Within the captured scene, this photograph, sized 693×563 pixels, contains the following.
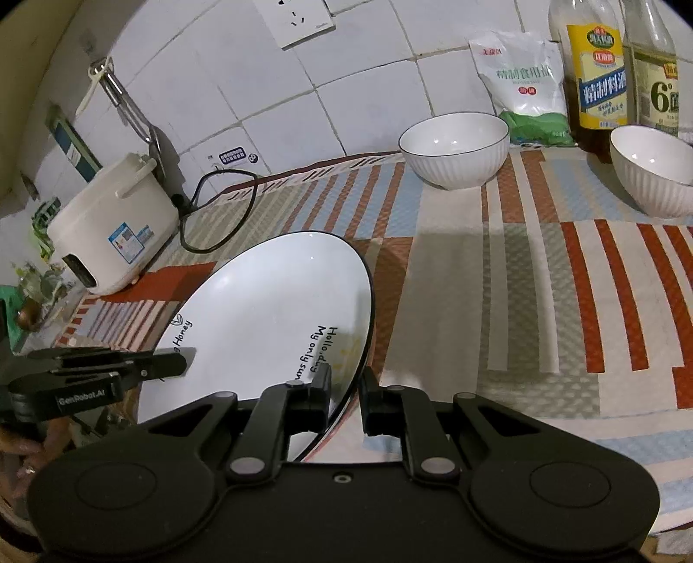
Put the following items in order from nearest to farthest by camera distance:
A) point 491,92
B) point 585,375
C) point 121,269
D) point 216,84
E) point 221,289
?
point 585,375, point 221,289, point 491,92, point 216,84, point 121,269

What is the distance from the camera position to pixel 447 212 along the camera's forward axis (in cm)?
29.7

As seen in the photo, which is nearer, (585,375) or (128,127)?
(585,375)

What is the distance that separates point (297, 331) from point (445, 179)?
20.9 cm

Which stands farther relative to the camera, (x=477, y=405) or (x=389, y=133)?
(x=389, y=133)

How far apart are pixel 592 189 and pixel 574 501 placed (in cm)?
32.4

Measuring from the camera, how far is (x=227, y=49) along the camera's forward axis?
358 millimetres

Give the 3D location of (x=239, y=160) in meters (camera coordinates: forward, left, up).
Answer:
(0.541, 0.190, 0.259)

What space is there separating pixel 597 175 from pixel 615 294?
0.549ft

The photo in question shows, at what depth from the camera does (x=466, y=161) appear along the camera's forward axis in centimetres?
25.8

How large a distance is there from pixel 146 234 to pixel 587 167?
2.280ft

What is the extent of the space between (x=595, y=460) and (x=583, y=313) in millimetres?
173

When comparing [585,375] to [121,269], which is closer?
[585,375]

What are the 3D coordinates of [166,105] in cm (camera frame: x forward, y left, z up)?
(46.1, 33.1, 36.8)

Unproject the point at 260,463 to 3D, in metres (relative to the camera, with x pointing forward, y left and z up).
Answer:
(0.057, 0.016, -0.033)

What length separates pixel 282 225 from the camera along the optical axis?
416 millimetres

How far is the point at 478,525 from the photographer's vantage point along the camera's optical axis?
0.04 meters

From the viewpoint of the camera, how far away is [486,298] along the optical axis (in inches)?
8.67

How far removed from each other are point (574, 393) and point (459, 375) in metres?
0.08

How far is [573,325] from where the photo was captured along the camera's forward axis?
17.6 centimetres

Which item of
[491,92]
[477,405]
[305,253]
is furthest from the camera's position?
[491,92]

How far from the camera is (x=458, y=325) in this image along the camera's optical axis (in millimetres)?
216

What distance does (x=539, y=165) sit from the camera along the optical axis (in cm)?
29.0
